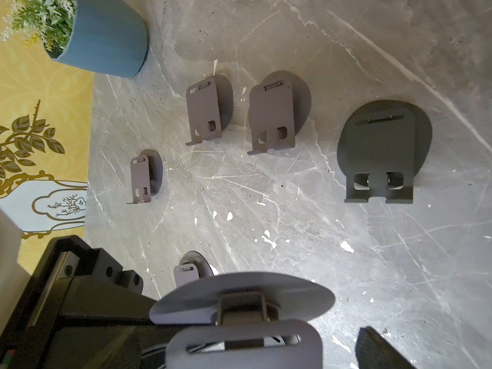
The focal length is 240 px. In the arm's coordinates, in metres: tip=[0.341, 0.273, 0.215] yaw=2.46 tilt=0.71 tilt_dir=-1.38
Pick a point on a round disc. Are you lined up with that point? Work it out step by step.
Round disc: pixel (154, 157)
Going straight down, the gripper lands at: (245, 341)
Offset right in the picture ≈ -0.335 m
Offset up in the picture ≈ 0.125 m
Picture right, in the arm's axes = (cos(yaw), sin(yaw)) = (cos(2.46), sin(2.46)) = (-0.777, 0.630)
Picture up, in the arm's axes = (-sin(yaw), cos(yaw)) = (-0.630, -0.777)
Move = offset right × picture right + offset up × picture up = -0.335 × (-0.777, 0.630) + 0.125 × (-0.630, -0.777) = (0.182, -0.308) m
New position = tip + move = (0.341, 0.273) + (0.182, -0.308) = (0.523, -0.035) m
Length of the move = √(0.182² + (-0.308)²) = 0.358 m
Lined up (within 0.02 m)? 0.358 ≥ 0.02, so no
